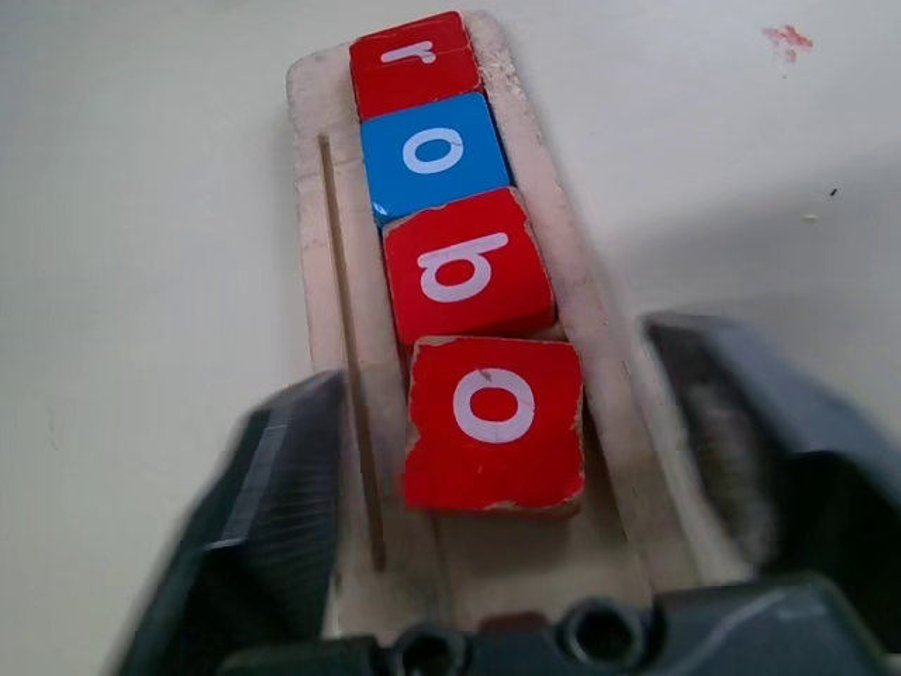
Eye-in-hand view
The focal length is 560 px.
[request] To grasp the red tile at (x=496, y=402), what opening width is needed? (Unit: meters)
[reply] 0.027
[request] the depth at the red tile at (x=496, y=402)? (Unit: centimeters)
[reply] 9.2
